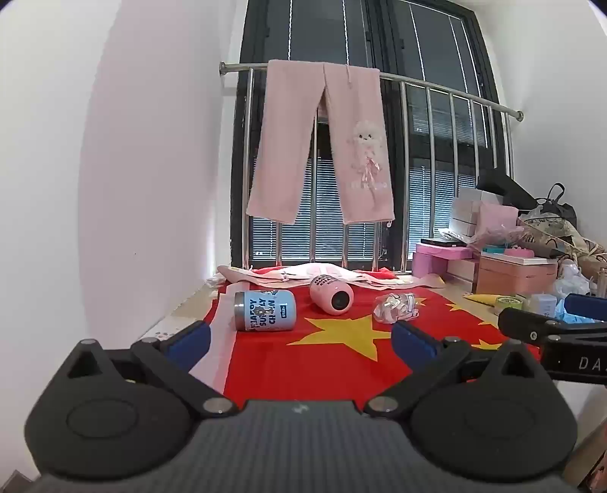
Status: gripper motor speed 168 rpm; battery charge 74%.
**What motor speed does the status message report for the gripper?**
168 rpm.

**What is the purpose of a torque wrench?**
A torque wrench is used to tighten a fastener to a specified torque.

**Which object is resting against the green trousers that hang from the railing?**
The trousers hanging from the railing are pink, not green, and no object is seen resting against them.

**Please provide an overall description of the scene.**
A black gripper reaches toward a window ledge covered with a red cloth bearing yellow stars, on which several small items lie. Pink trousers hang from a metal railing in front of a dark-framed window with blinds. Boxes, bags and other belongings are piled on the right side.

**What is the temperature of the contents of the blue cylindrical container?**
That cannot be determined from the photo.

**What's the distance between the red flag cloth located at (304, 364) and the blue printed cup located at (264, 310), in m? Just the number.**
0.138

